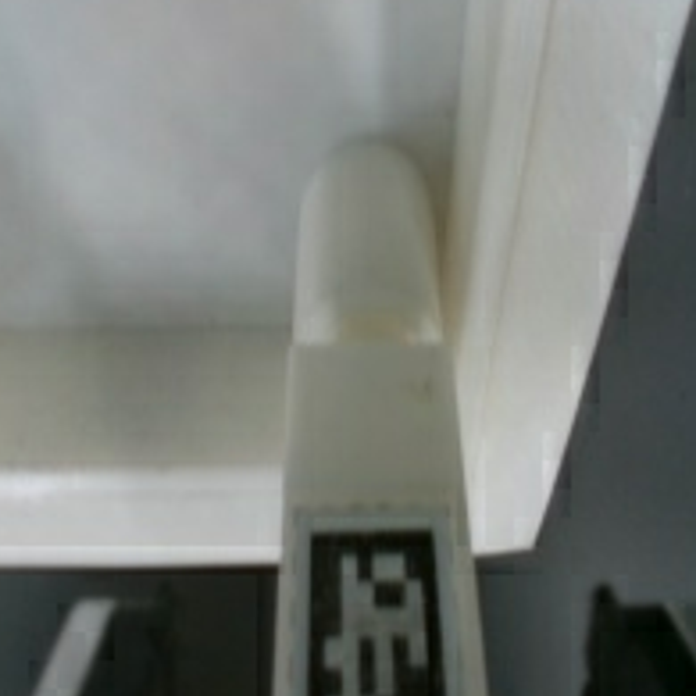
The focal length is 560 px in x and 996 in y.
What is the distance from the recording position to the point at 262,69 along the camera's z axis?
119 mm

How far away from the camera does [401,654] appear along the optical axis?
85 millimetres

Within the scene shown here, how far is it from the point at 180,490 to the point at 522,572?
137mm

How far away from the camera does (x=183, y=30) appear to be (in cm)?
11.5

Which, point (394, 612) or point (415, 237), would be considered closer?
point (394, 612)

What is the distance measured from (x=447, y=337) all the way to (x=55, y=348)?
4.07 inches

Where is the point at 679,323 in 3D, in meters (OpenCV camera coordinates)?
(0.093, -0.004, 0.159)

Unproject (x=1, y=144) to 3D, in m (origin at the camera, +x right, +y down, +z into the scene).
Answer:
(-0.078, -0.026, 0.127)

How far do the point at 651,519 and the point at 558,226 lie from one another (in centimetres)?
13.1

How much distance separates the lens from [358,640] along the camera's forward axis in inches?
3.37

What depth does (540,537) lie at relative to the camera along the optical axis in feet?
0.681

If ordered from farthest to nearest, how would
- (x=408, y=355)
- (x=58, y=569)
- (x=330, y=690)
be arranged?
(x=58, y=569), (x=408, y=355), (x=330, y=690)

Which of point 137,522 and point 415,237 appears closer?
point 415,237

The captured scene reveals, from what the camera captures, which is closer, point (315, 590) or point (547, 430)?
point (315, 590)

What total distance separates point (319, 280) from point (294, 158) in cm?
2.2

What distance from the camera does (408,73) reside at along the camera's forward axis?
0.119 meters

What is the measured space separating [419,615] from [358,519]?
1.3 cm

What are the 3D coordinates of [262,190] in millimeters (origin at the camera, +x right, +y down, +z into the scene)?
(-20, -21, 133)

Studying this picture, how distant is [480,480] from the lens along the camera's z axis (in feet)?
0.460

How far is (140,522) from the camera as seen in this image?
148mm

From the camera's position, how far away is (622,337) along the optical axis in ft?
0.527

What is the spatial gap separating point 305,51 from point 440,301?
4.6 cm

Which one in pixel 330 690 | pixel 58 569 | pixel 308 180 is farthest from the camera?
pixel 58 569
